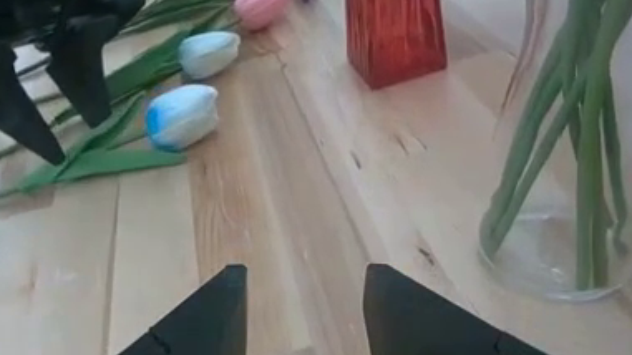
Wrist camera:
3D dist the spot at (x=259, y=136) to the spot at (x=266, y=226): 81 mm
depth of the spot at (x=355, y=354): 208 mm
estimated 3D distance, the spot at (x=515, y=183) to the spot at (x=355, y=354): 89 mm
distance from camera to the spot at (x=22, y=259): 278 mm
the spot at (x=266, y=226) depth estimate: 270 mm
